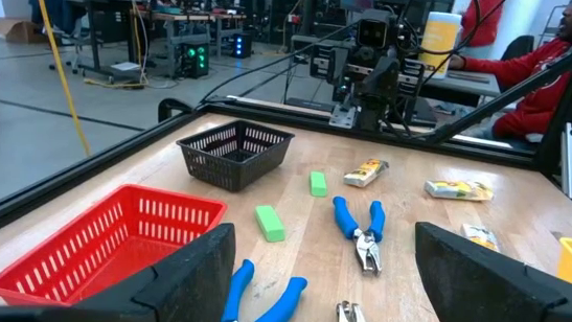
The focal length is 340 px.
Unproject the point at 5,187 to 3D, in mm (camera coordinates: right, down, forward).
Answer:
(-1610, 154, 1941)

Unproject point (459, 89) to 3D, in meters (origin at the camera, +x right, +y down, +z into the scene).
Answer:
(0.589, -0.242, 1.148)

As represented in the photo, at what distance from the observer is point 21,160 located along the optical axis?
2.254 meters

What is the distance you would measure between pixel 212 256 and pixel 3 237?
0.374m

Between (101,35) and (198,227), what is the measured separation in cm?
432.3

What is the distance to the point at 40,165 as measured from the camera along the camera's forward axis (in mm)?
2205

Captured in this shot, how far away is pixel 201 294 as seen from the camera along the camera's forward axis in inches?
3.05

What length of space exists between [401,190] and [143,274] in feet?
1.653

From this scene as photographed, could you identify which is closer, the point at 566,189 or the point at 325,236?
the point at 325,236

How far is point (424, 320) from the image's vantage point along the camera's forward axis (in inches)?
11.71

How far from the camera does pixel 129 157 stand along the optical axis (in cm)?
53.4

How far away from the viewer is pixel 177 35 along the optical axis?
4.346m

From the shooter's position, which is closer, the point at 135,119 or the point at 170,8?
the point at 135,119

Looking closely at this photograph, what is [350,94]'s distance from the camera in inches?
29.06

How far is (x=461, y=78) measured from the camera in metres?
1.247

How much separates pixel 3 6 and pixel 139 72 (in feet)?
8.427

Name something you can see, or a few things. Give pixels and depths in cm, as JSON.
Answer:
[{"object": "green block", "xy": [269, 223], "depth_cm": 39.2}]

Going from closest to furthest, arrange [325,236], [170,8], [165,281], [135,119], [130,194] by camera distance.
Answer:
[165,281]
[130,194]
[325,236]
[135,119]
[170,8]
